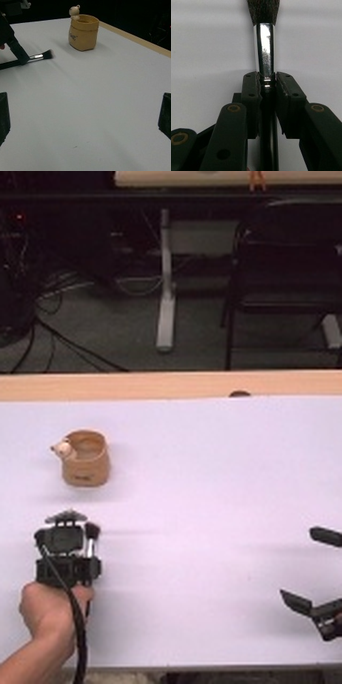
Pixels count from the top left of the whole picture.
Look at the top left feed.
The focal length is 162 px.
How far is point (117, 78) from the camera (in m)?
0.35
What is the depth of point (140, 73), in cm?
36.7
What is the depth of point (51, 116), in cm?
25.2
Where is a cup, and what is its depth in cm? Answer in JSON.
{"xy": [83, 32], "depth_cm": 41.0}
